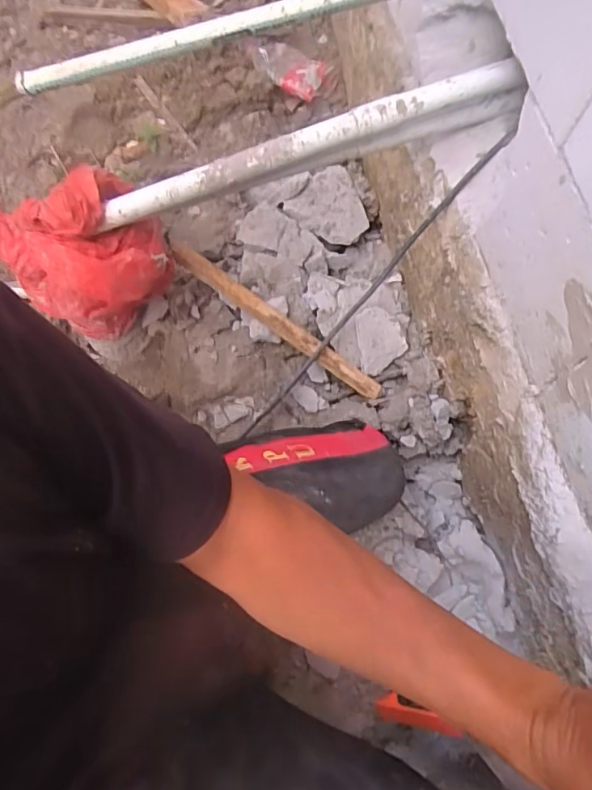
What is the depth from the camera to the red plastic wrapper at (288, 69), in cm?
105.3
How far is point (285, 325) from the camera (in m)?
0.795
